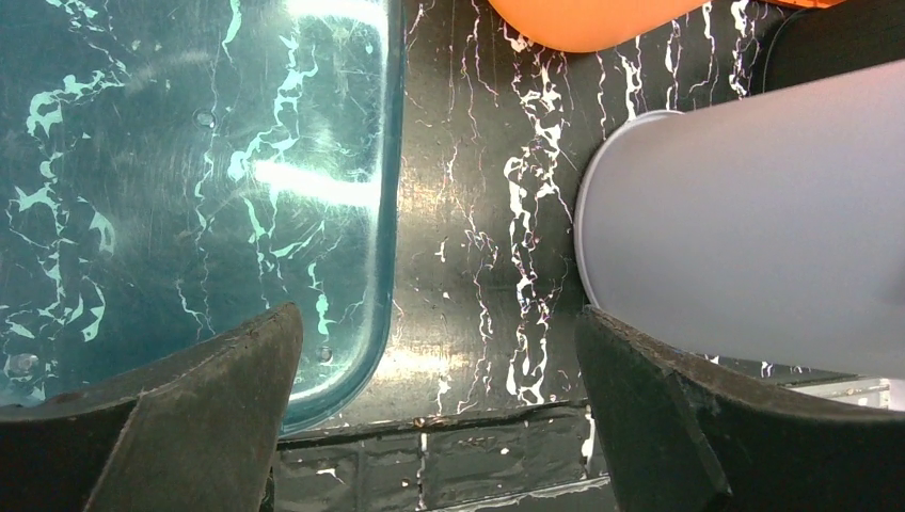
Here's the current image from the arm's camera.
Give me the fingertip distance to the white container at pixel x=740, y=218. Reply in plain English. The distance separating the white container at pixel x=740, y=218 from the fingertips is 24.6 cm.
